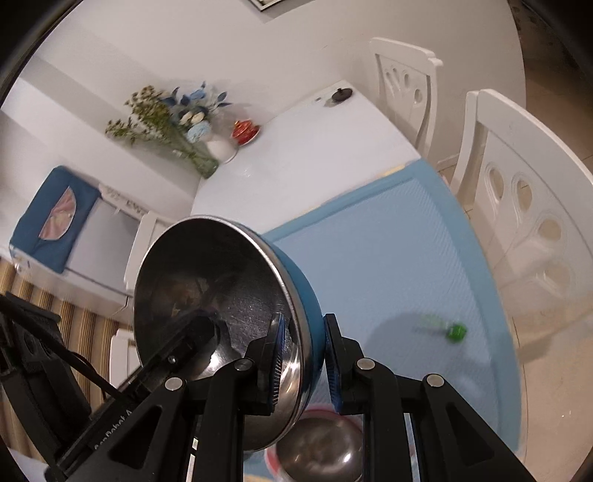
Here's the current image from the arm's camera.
<question>How far would I have to move to get from pixel x=309, y=241 to pixel x=423, y=390 in a straight line? Measure in centimeters.</question>
<answer>About 37 cm.</answer>
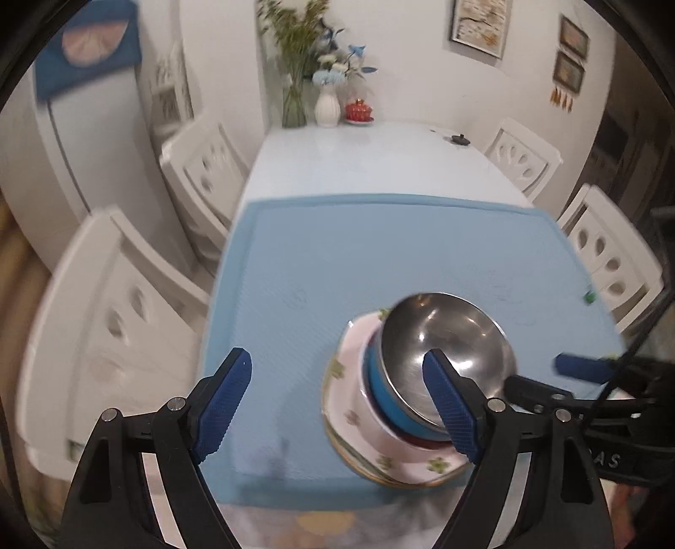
<question>How far would I have to move to get from pixel x=433, y=429 to pixel x=355, y=124 in a straight line? Measure in centimeters.</question>
<answer>About 97 cm.</answer>
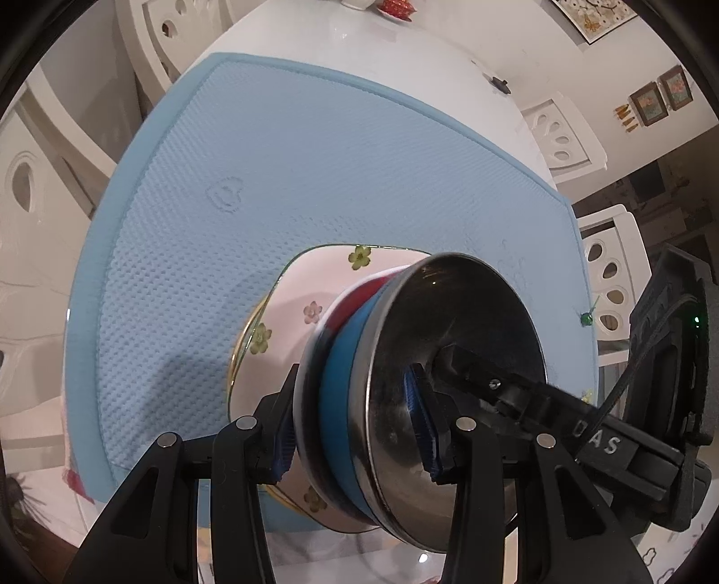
<question>How far would I have to move to get from pixel x=434, y=364 to pixel x=474, y=286 in a straight line? Measure in centimeters.</question>
<answer>About 5 cm.</answer>
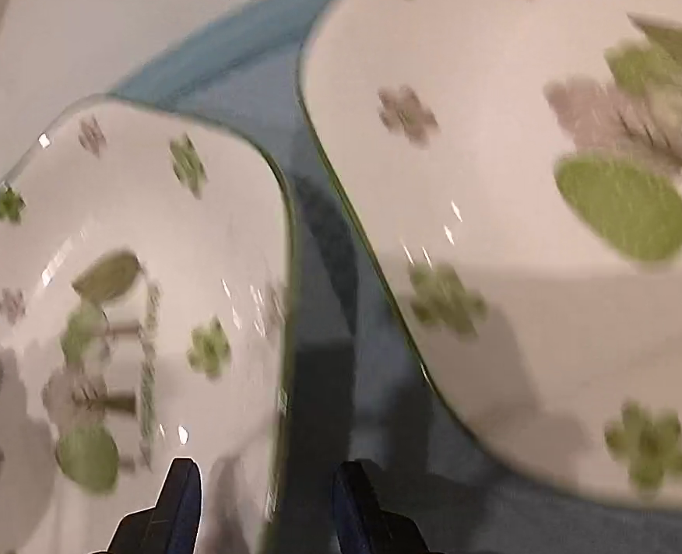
<question>How far would I have to move to get from pixel x=102, y=62 to pixel x=504, y=79 in a straight line? Measure in centimeters.</question>
<answer>About 22 cm.</answer>
